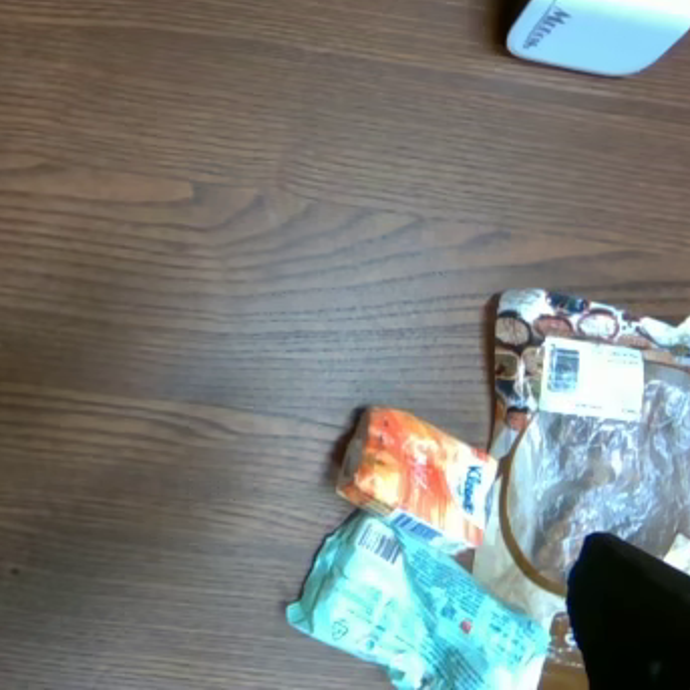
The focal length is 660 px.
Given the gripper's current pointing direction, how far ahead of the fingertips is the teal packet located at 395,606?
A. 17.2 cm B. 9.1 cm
A. 17.2 cm

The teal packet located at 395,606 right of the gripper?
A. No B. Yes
B. Yes

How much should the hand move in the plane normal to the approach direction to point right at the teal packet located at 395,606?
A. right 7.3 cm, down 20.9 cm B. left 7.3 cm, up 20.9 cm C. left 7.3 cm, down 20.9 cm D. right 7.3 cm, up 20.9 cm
A. right 7.3 cm, down 20.9 cm

